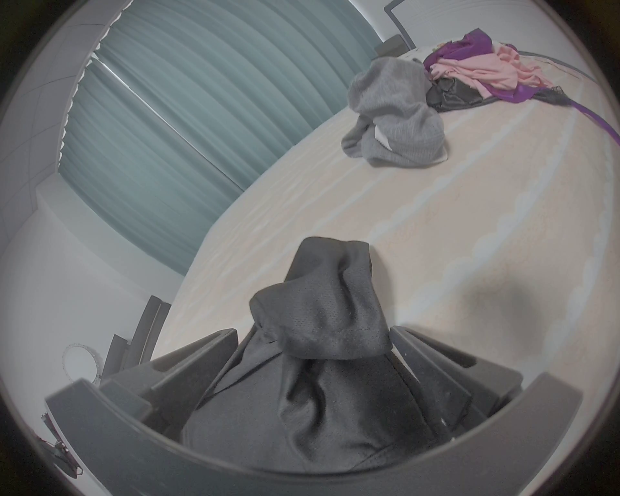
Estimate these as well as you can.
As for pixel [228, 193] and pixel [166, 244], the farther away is pixel [166, 244].
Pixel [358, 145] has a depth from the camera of 27.4 centimeters.
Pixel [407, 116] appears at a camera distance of 13.5 centimeters.
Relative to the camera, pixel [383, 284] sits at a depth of 12.1 centimeters.
